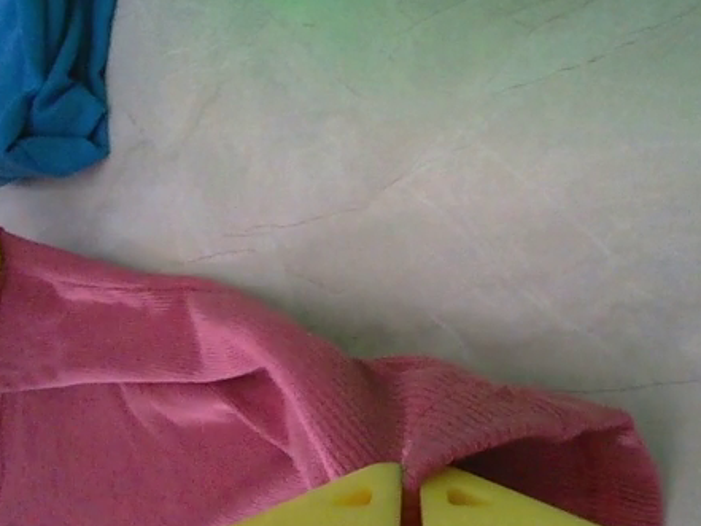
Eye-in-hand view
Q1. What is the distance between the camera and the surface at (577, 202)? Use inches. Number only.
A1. 5.6

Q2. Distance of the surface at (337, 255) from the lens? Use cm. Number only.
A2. 19.8

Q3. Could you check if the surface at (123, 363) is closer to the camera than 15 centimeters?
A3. Nope

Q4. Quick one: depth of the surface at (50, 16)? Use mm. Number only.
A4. 299

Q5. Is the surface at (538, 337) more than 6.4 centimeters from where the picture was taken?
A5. Yep

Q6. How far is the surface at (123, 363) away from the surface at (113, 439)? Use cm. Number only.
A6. 3.9

